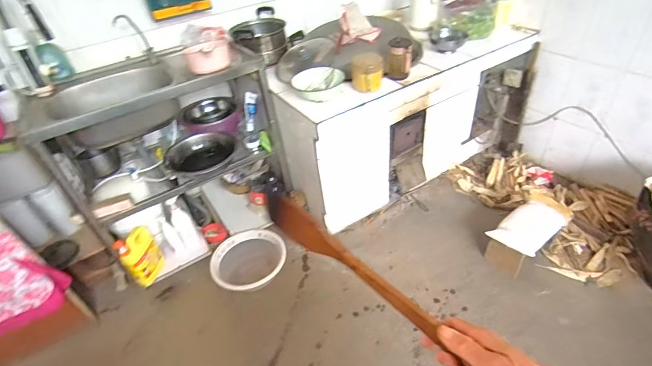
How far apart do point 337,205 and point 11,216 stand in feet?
4.22

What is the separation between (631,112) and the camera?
4.587 ft

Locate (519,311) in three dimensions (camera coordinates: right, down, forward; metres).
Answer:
(0.754, 0.500, 1.355)

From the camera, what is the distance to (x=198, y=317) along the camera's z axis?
1454 mm

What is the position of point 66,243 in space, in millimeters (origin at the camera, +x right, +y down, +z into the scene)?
(-1083, 256, 1519)

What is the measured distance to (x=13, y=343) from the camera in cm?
141.5

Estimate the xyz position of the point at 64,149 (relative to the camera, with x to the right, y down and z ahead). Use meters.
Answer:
(-1.051, -0.135, 1.470)

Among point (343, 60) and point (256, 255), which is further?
point (256, 255)

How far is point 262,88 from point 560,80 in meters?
1.29

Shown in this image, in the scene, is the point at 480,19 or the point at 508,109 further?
the point at 508,109

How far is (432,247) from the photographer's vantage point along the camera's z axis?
1.54m

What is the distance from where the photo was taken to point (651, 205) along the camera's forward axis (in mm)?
1238

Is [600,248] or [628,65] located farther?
[600,248]

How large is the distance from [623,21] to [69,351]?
7.801 feet

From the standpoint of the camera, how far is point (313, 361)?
1221 millimetres

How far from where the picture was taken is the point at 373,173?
5.511 ft

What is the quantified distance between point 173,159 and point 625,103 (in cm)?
180.5

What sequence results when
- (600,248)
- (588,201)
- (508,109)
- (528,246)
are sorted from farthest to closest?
(508,109) → (588,201) → (600,248) → (528,246)

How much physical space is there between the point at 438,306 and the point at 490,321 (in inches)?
7.42

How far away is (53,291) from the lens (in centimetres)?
116.2

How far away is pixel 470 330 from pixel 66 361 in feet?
5.23

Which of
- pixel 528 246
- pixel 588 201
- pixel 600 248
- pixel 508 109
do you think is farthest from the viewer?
pixel 508 109

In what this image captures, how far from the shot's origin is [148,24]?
1.39 meters
